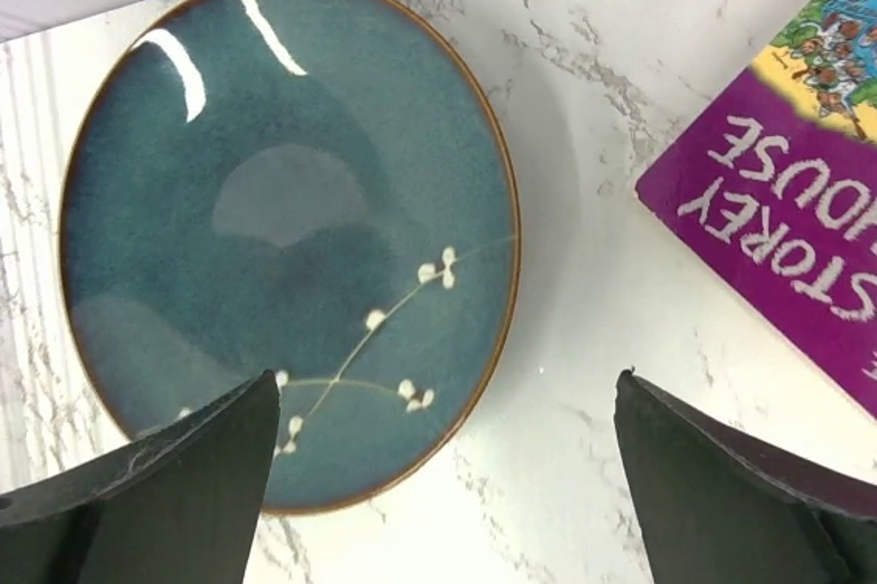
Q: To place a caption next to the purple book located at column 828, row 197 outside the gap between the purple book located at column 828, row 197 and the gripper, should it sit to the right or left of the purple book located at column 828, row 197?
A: right
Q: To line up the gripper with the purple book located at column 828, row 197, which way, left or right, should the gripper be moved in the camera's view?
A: right
